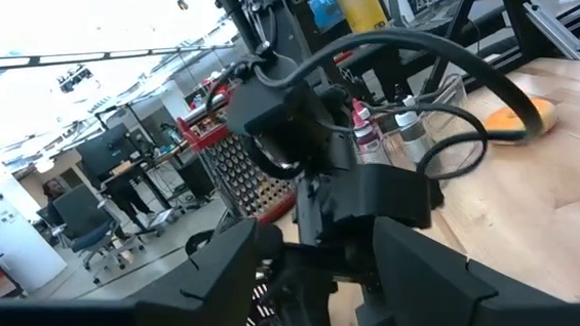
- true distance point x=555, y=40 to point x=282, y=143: 63.7 centimeters
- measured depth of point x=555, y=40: 60.4 centimeters
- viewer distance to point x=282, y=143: 24.7 centimeters
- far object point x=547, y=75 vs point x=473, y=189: point x=547, y=75
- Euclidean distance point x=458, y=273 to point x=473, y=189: 38.3 centimeters
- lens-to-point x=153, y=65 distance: 481.3 centimeters
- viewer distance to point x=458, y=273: 6.8 centimeters
